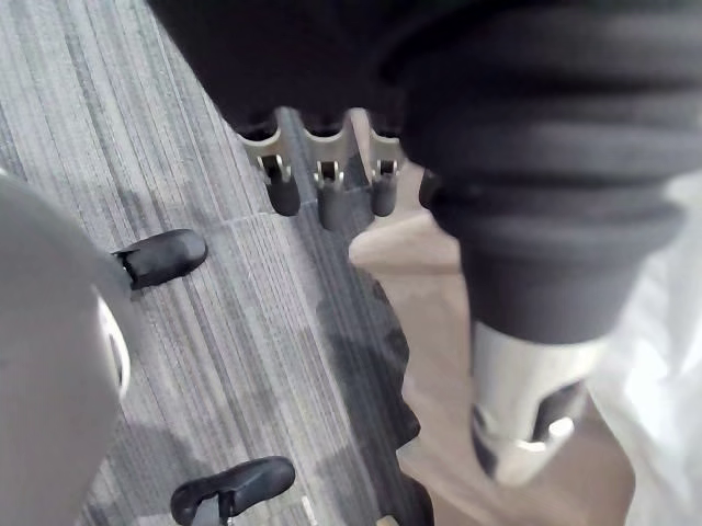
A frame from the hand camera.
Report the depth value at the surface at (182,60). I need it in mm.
around 523 mm
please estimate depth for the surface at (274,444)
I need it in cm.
around 57 cm
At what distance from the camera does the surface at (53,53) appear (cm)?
around 46 cm
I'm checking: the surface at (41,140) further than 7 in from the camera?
yes
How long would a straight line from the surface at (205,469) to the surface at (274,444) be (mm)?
around 111 mm
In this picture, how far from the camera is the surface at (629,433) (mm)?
around 199 mm
